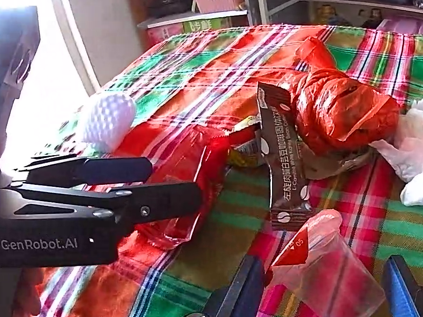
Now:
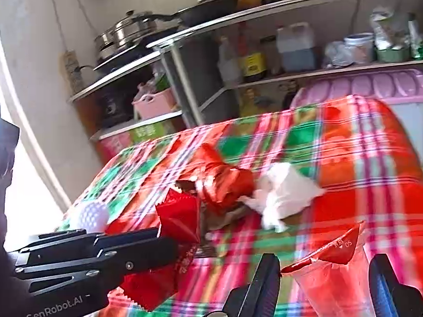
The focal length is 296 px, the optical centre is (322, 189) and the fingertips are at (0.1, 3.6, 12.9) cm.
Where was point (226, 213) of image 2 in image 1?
[342, 159]
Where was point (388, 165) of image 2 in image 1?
out of view
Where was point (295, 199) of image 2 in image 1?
out of view
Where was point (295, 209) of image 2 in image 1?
out of view
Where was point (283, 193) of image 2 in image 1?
out of view
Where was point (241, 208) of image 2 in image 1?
[363, 156]
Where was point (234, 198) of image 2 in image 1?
[366, 139]
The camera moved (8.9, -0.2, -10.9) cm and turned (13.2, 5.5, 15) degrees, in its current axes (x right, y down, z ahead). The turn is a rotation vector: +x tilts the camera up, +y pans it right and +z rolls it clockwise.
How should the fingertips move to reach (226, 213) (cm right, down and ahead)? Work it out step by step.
Match in image 1: (342, 159)
Lens distortion: small
Without the rotation = (342, 159) rotated by (-13.2, -5.5, -15) degrees = (314, 226)
Parallax in x = 314 − 226 = 88 px
Pixels from centre = 314 − 322 = -8 px
Depth = (focal length × move right − pixels from centre × move ahead) ÷ parallax = (296 × 8.9 − (-8) × (-10.9)) ÷ 88 = (2634.4 − 87.2) ÷ 88 = 2547.2 ÷ 88 = 28.9 cm
Right of the camera ≈ -9.7 cm
Down from the camera ≈ 2.4 cm
Offset = (right, down, depth) − fingertips = (-9.7, 2.4, 28.9) − (0.1, 3.6, 12.9) = (-9.8, -1.2, 16.0) cm
Would closing now pinch that exact spot? no
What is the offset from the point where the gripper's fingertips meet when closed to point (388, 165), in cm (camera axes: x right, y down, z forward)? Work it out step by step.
Match in image 1: out of view, so can't triangulate
Depth ≈ 32.3 cm
Right of the camera ≈ 7.4 cm
Down from the camera ≈ -2.7 cm
Offset = (right, down, depth) − fingertips = (7.4, -2.7, 32.3) − (0.1, 3.6, 12.9) = (7.3, -6.3, 19.4) cm
Would closing now pinch that exact spot? no
